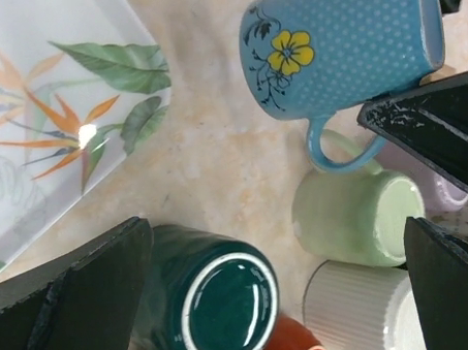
In the camera image, the blue mug @ (340, 37) is present on which side of the dark teal mug @ (206, 316): right or left?
[a] left [b] right
[b] right
If you rotated this photo by 180 degrees, would the dark teal mug @ (206, 316) be the higher of the two, compared with the blue mug @ (340, 37)?
[a] no [b] yes
[b] yes
Pushing the blue mug @ (340, 37) away from the dark teal mug @ (206, 316): left or right, camera view?
[a] right [b] left
[a] right
Of the two sideways gaps around the leaf-print tray @ (2, 89), is the gap to the left border the larger one?
[a] no [b] yes
[a] no
